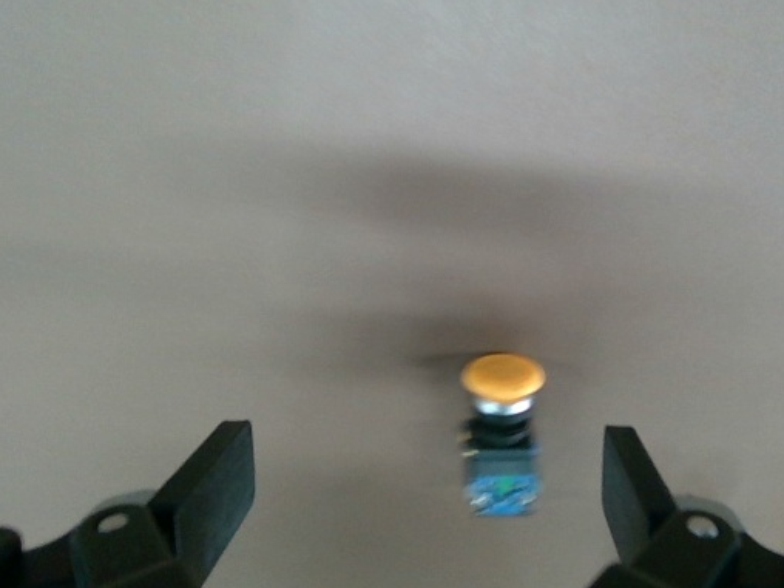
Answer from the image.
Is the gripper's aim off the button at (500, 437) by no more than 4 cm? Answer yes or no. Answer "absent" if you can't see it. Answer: No
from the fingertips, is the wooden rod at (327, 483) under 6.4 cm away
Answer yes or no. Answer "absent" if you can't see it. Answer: absent
